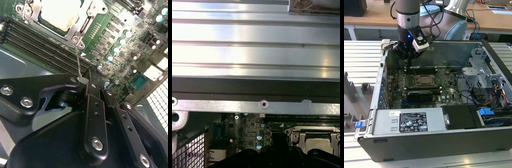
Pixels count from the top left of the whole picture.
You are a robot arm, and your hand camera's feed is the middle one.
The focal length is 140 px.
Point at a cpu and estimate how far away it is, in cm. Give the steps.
Position in the image: (319, 145)
Edges: (305, 145), (330, 145)
Span in pixels = 330 - 305 = 25 px
Physical span ≈ 4.0 cm
Distance = focal length * physical span / span in pixels = 140 * 4.0 / 25 = 22.4 cm
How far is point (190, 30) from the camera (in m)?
0.25
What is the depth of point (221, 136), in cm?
21.9
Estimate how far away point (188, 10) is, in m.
0.25
